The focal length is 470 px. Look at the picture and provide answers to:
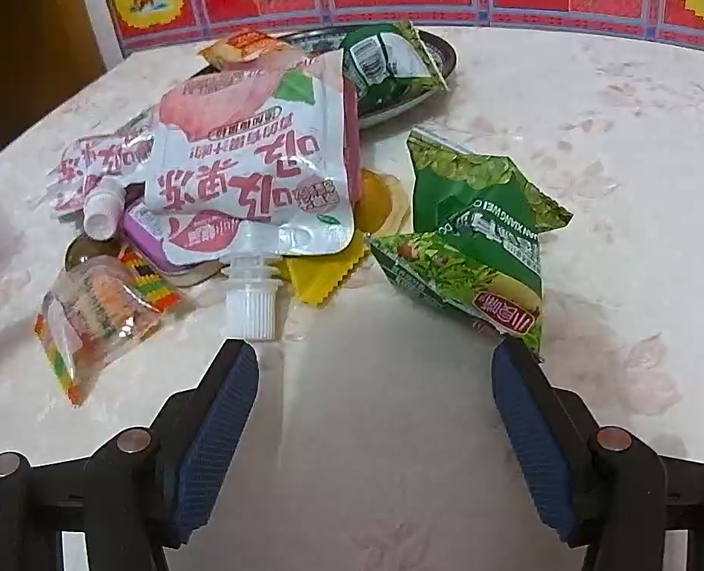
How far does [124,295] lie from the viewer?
14.9 centimetres

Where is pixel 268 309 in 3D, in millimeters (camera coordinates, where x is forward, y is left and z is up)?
(151, 27, -8)

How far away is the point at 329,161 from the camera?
13.6 centimetres

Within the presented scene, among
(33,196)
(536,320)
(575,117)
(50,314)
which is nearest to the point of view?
(536,320)

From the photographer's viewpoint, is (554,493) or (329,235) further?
(329,235)

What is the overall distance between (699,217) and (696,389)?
8.1 cm

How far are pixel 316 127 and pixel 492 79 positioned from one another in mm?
169

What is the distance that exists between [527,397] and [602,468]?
0.085 feet

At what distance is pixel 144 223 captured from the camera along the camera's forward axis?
0.571ft

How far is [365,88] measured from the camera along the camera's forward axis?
8.32 inches

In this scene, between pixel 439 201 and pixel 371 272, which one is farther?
pixel 371 272

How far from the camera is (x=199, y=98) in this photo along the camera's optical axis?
0.499 ft

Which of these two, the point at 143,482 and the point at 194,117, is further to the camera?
the point at 194,117

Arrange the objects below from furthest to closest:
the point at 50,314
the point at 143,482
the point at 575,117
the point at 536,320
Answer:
1. the point at 575,117
2. the point at 50,314
3. the point at 536,320
4. the point at 143,482

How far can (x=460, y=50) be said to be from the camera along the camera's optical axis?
294 millimetres

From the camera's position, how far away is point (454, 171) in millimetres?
135

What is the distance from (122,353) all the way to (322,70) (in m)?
0.12

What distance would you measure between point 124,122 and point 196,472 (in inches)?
11.97

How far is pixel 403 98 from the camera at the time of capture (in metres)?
0.21

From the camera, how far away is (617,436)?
0.07 meters

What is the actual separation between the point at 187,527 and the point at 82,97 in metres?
0.44

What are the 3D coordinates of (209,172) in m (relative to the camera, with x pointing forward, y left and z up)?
(0.141, 0.045, 0.035)

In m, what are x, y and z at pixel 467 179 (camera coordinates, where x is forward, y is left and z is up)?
(0.132, -0.034, 0.031)
